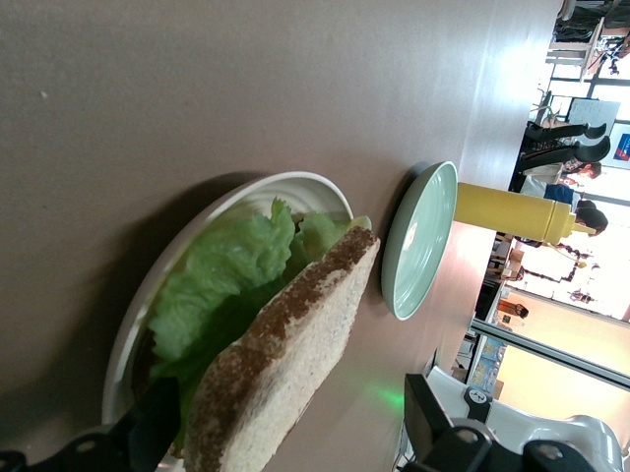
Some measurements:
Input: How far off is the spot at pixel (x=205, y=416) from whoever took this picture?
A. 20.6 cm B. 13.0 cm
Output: B.
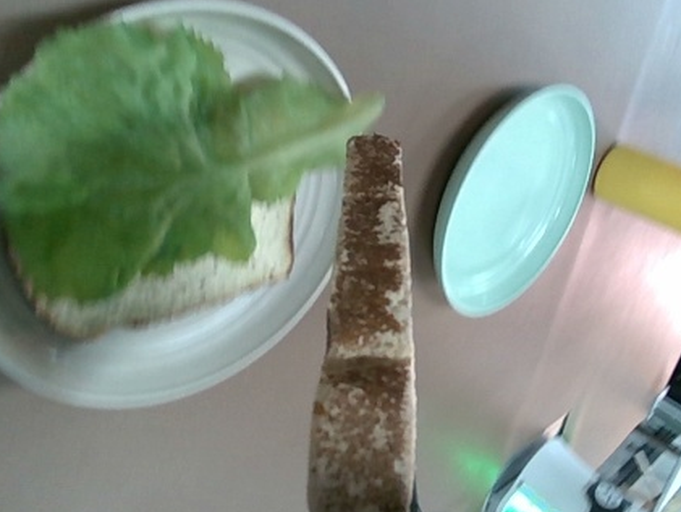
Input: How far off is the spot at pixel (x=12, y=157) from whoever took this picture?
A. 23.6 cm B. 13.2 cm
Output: A.
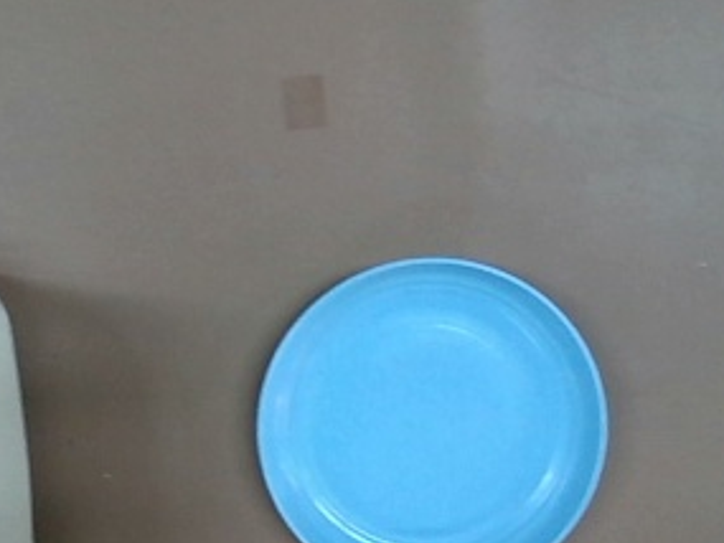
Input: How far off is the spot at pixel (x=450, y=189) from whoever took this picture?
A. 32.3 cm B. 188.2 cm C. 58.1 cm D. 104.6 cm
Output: C.
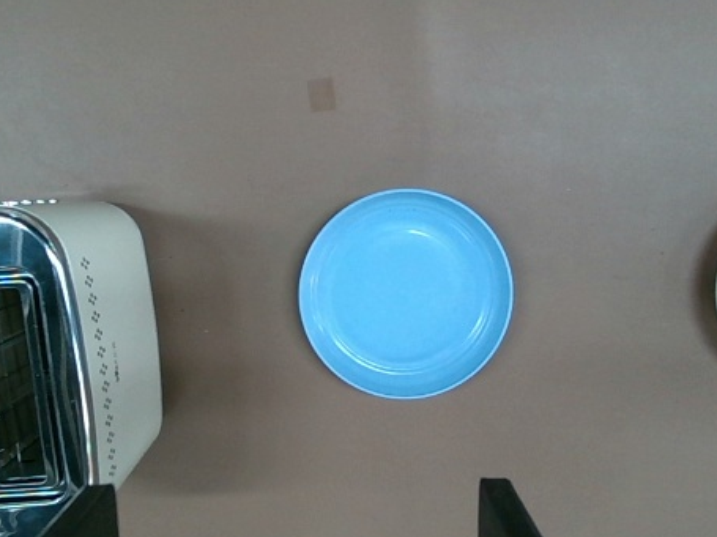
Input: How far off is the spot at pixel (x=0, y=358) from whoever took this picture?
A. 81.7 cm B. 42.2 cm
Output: B.
